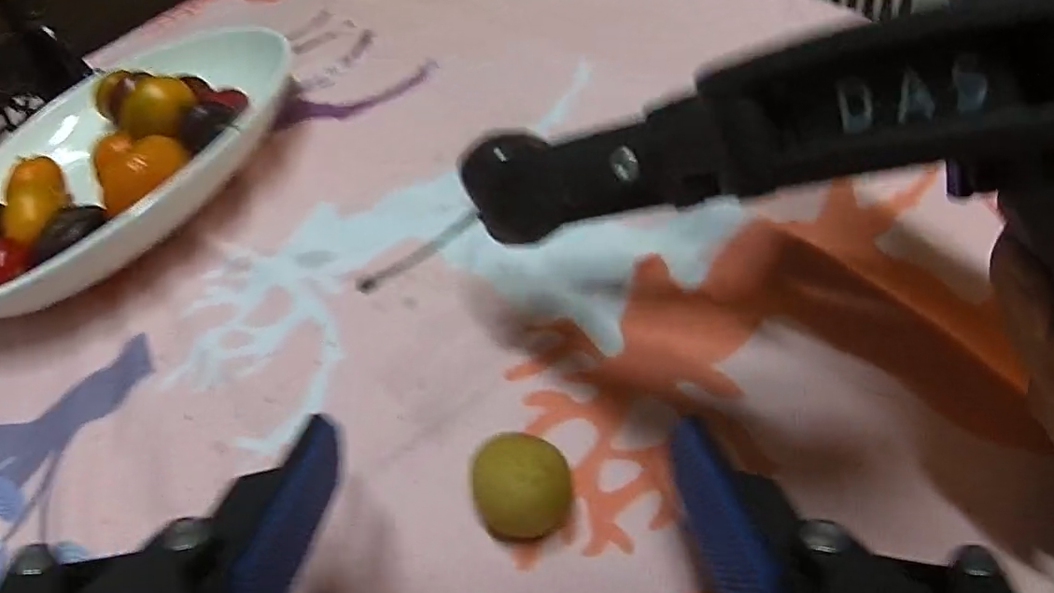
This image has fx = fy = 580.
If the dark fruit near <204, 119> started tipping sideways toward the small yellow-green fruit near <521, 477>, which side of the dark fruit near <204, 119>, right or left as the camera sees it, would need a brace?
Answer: right
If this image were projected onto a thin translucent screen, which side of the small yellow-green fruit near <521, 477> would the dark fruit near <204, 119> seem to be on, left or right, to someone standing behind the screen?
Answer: right
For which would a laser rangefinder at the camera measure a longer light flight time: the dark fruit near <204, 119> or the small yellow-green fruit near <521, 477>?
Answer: the dark fruit
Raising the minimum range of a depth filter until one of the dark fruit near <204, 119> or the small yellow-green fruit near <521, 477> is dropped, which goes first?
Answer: the small yellow-green fruit
